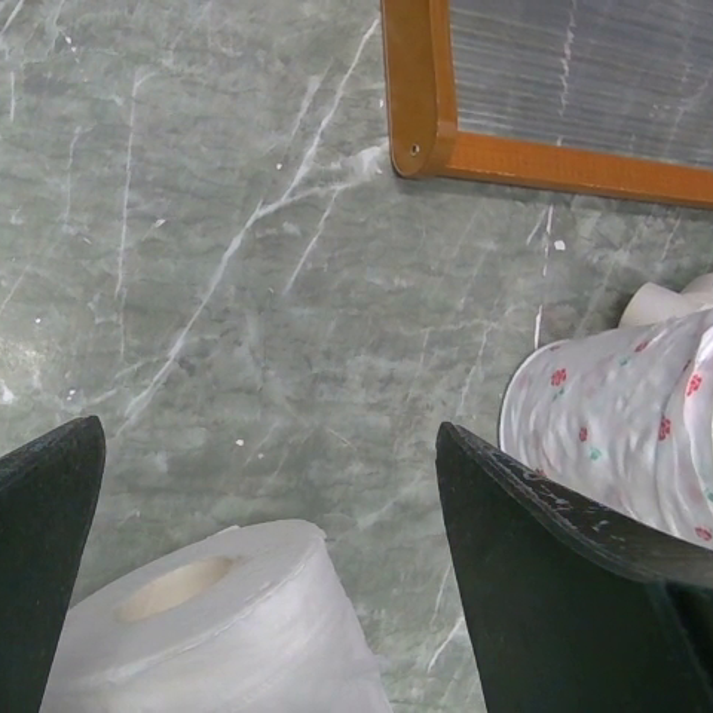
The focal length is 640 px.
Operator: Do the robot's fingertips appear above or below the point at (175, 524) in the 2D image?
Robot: above
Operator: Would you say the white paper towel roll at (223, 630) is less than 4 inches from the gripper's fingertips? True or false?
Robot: true
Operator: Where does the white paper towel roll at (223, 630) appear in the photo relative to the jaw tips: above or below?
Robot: below
